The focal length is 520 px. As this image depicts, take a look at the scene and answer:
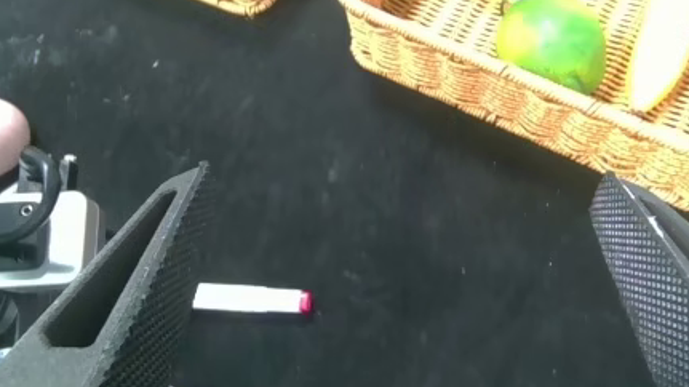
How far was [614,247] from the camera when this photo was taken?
11.8 cm

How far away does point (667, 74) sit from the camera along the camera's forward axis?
1.079 feet

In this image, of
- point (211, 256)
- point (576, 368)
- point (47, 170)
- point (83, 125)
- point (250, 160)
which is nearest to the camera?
point (47, 170)

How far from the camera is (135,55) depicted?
1.486 feet

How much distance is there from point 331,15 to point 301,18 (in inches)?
1.01

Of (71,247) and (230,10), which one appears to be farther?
(230,10)

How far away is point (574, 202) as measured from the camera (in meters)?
0.337

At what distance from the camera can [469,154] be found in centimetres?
36.3

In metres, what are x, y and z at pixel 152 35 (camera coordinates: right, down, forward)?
(-0.165, -0.135, 0.458)

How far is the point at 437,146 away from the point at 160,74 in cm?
23.9

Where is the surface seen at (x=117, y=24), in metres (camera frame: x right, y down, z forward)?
(-0.200, -0.148, 0.470)

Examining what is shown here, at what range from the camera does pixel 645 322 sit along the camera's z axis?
0.337ft

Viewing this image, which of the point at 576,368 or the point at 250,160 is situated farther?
the point at 250,160

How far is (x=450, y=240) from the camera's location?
343mm

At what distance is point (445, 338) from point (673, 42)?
24.3 cm

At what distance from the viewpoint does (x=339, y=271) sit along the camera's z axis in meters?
0.349

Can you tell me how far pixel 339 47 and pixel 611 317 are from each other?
27.8 centimetres

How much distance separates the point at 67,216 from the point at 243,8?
0.266 metres

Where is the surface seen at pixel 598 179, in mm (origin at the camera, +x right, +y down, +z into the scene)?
(170, -9, 339)

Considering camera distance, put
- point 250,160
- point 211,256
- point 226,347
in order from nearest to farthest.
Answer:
point 226,347
point 211,256
point 250,160

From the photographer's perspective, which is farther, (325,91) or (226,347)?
(325,91)

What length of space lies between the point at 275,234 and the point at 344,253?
0.170 feet

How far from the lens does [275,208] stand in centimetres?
37.5
